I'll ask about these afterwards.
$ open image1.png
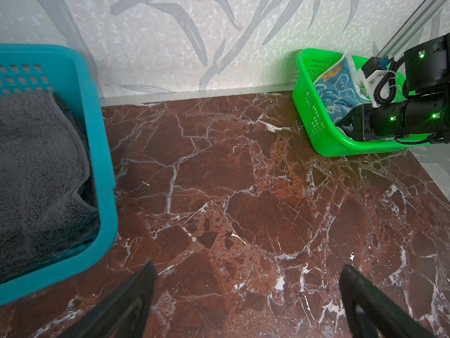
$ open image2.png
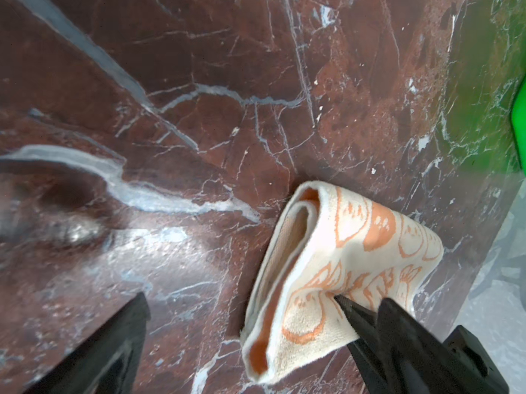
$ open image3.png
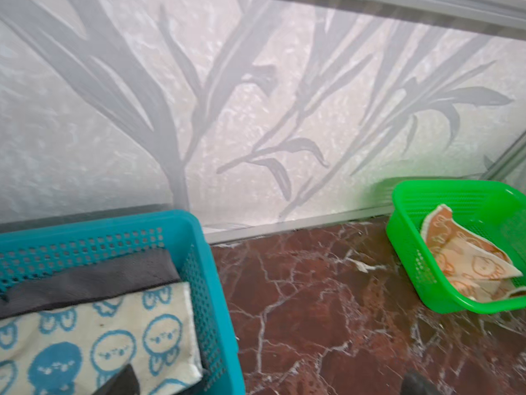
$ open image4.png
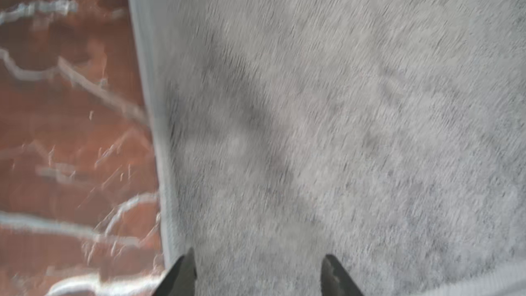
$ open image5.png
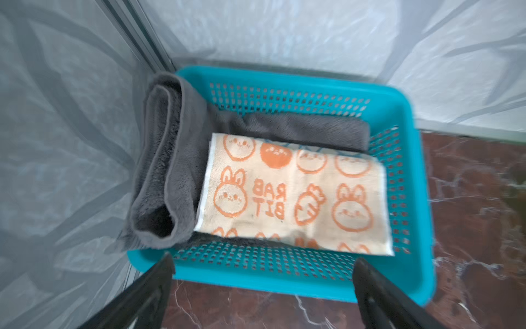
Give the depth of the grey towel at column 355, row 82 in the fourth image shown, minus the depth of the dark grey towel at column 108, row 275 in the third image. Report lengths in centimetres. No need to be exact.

-15 centimetres.

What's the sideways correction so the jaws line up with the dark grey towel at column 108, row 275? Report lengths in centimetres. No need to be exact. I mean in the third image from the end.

Left by 21 centimetres.

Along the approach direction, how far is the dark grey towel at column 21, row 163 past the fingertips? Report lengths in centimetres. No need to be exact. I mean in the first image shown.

~15 centimetres.

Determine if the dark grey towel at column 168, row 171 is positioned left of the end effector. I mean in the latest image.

Yes.

